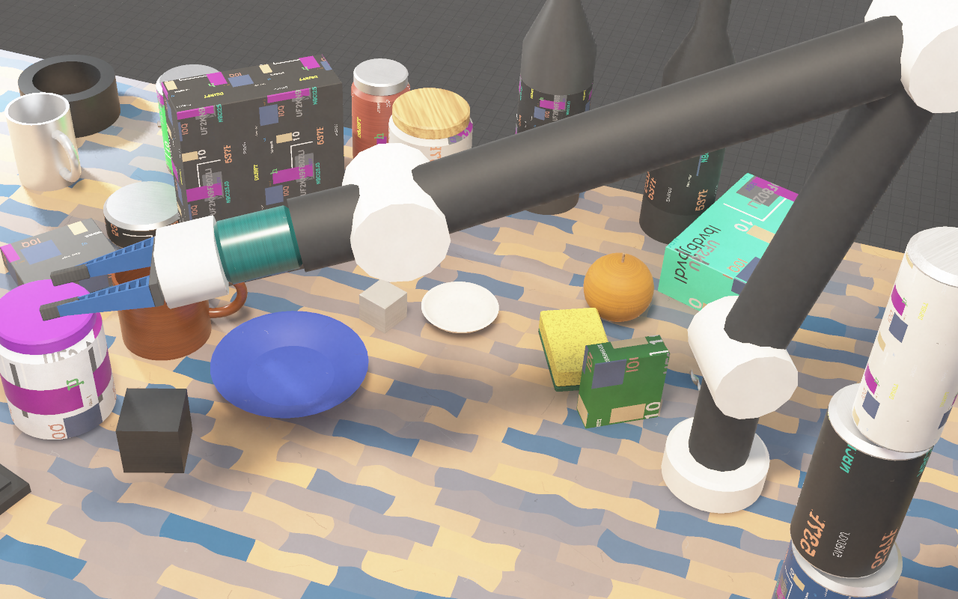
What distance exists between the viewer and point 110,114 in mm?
1450

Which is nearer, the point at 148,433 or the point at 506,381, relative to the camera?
the point at 148,433

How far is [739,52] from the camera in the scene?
3.491 metres

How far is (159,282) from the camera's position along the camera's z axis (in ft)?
2.653

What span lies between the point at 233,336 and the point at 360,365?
0.124 m

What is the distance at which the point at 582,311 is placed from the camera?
1.201 meters

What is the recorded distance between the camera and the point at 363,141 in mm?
1383

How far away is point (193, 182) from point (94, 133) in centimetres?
35.1

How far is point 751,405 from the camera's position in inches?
38.44

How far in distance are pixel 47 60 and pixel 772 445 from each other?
3.087 feet

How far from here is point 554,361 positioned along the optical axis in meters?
1.148

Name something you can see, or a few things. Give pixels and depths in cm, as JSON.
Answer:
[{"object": "sponge", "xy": [569, 343], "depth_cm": 116.5}, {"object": "block", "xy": [154, 430], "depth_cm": 102.3}]

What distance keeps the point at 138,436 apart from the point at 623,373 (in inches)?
16.16

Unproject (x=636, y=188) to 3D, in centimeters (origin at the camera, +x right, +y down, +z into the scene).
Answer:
(37.2, -26.3, 295.8)

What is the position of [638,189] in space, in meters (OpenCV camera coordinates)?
(0.375, -0.261, 2.956)

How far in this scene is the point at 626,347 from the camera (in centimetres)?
108.6

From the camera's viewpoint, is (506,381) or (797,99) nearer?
(797,99)

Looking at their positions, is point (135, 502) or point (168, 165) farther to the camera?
point (168, 165)
